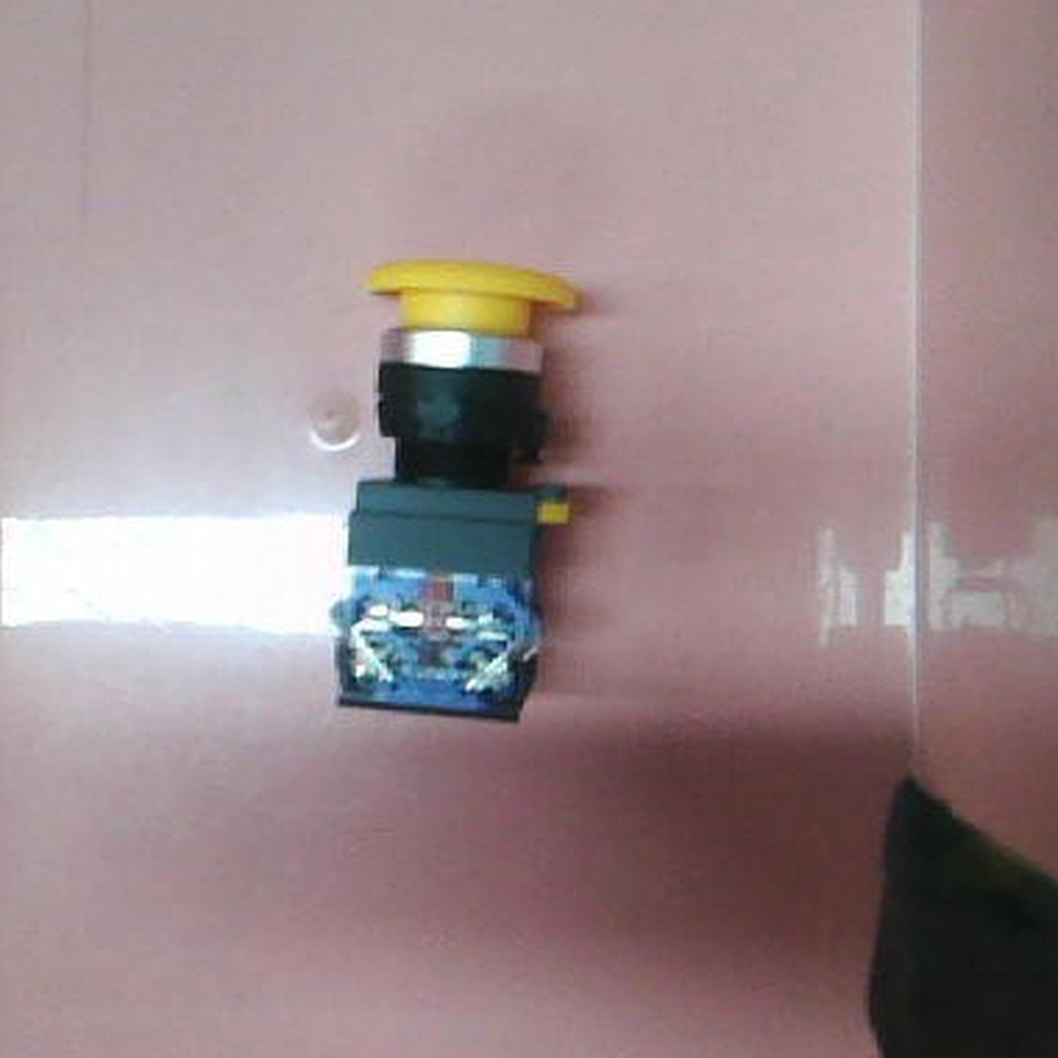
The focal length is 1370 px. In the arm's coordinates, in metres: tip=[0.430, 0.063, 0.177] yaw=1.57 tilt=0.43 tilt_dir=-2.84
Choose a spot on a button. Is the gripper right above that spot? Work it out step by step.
Button: at (449, 496)
Where the gripper would land: (521, 760)
Offset right in the picture: about -0.009 m
Offset up in the picture: about 0.049 m
Picture right, in the arm's axes = (cos(yaw), sin(yaw)) = (cos(1.57), sin(1.57)) = (0.001, 1.000)
Picture up, in the arm's axes = (-sin(yaw), cos(yaw)) = (-1.000, 0.001)
Move = offset right * picture right + offset up * picture up = -0.009 * (0.001, 1.000) + 0.049 * (-1.000, 0.001) = (-0.049, -0.009) m
New position = tip + move = (0.430, 0.063) + (-0.049, -0.009) = (0.381, 0.054) m
Distance to move = sqrt((-0.049)^2 + (-0.009)^2) = 0.050 m
Lined up (within 0.02 m)? 0.050 >= 0.02, so no
